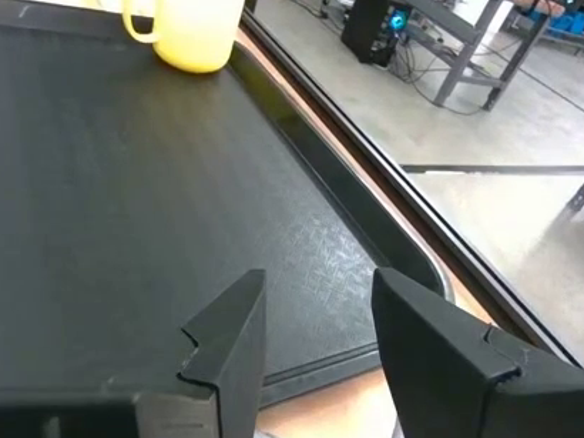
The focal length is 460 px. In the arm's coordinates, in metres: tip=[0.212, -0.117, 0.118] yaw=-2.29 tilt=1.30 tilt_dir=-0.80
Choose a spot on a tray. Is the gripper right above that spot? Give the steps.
Tray: at (47, 204)
Spot straight below the gripper: below the image
Error right in the image ≈ -0.129 m
Error up in the image ≈ 0.156 m
Image right, in the arm's axes = (cos(yaw), sin(yaw)) = (cos(-2.29), sin(-2.29)) = (-0.659, -0.752)
Image up, in the arm's axes = (-sin(yaw), cos(yaw)) = (0.752, -0.659)
Move = error right * image right + error up * image up = -0.129 * (-0.659, -0.752) + 0.156 * (0.752, -0.659) = (0.202, -0.006) m
Target = tip + move = (0.212, -0.117) + (0.202, -0.006) = (0.414, -0.123) m
Distance to move = sqrt(0.202^2 + (-0.006)^2) = 0.202 m
Lined up (within 0.02 m)? 0.202 >= 0.02, so no
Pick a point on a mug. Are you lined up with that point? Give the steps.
Mug: at (194, 13)
Spot straight below the gripper: below the image
Error right in the image ≈ -0.088 m
Error up in the image ≈ 0.393 m
Image right, in the arm's axes = (cos(yaw), sin(yaw)) = (cos(-2.29), sin(-2.29)) = (-0.659, -0.752)
Image up, in the arm's axes = (-sin(yaw), cos(yaw)) = (0.752, -0.659)
Move = error right * image right + error up * image up = -0.088 * (-0.659, -0.752) + 0.393 * (0.752, -0.659) = (0.354, -0.193) m
Target = tip + move = (0.212, -0.117) + (0.354, -0.193) = (0.566, -0.310) m
Distance to move = sqrt(0.354^2 + (-0.193)^2) = 0.403 m
Lined up (within 0.02 m)? 0.403 >= 0.02, so no
